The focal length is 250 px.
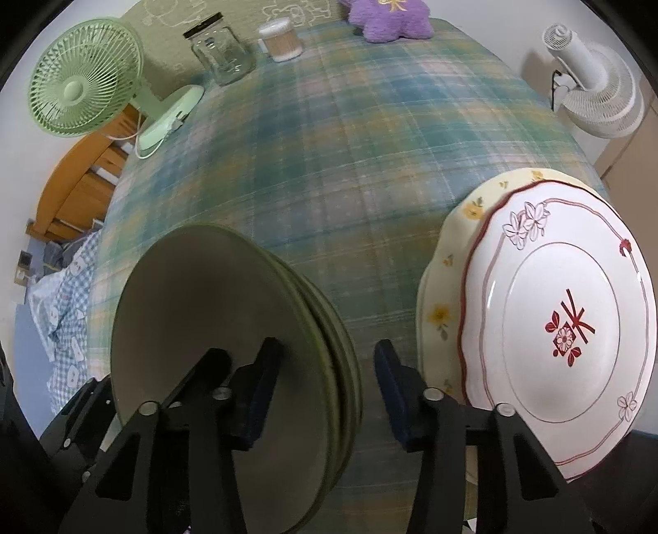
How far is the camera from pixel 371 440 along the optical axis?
14.1cm

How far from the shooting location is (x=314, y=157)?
210 millimetres

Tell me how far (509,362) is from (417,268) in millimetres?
86

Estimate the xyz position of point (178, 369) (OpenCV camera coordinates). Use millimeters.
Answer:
(-83, 49, 119)

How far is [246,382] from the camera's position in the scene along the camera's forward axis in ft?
0.272

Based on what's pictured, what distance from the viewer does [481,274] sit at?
10.4 cm

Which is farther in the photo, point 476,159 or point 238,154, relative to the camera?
point 238,154

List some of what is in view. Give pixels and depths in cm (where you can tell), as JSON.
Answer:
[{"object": "yellow floral plate", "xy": [440, 312], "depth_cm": 11.2}, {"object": "red-patterned plate", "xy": [564, 325]}]

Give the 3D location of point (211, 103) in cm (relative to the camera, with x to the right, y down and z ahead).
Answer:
(-19.0, -29.1, 30.7)

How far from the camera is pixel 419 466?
0.127 metres

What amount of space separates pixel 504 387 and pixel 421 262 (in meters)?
0.097

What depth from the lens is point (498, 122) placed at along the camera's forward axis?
0.171m

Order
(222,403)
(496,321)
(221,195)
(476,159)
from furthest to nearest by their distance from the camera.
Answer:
(221,195) → (476,159) → (496,321) → (222,403)

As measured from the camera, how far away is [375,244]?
0.174m

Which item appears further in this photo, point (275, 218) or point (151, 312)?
point (275, 218)

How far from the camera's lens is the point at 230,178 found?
0.233 m

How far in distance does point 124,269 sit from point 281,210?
0.236 meters

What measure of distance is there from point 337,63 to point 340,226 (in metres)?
0.267
